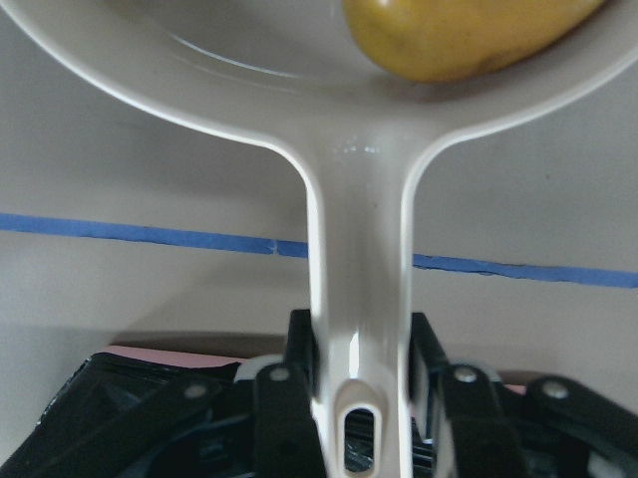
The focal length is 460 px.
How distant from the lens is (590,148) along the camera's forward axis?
224mm

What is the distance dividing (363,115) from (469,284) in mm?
141

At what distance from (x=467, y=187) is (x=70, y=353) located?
23.0 centimetres

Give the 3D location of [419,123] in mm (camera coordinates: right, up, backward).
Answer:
(28, 34, -136)

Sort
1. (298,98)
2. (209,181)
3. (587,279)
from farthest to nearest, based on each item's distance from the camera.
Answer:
(587,279) > (209,181) > (298,98)

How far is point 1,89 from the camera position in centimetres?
20.1

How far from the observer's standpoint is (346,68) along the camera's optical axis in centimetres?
17.2

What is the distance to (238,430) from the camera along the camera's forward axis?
0.10 metres

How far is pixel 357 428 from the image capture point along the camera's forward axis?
152 millimetres

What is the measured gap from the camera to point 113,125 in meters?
0.21

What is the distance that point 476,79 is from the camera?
0.497 ft

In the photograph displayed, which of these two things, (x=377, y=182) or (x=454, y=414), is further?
(x=377, y=182)

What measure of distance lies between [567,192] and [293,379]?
19.2 cm

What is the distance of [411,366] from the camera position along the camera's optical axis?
0.448 feet

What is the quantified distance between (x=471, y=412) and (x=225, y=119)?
10.0 centimetres

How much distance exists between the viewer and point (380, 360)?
0.14 metres

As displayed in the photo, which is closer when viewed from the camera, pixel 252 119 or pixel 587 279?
pixel 252 119

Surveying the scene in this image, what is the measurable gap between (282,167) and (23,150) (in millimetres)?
119

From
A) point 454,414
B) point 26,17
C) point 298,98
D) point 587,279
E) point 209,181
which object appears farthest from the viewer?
point 587,279

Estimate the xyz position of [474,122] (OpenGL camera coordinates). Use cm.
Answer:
(4.4, 3.3, -13.4)

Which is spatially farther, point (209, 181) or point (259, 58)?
point (209, 181)

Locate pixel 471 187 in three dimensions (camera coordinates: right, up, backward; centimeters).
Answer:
(7.3, 2.5, -22.9)

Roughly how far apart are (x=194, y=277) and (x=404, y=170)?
0.14 metres
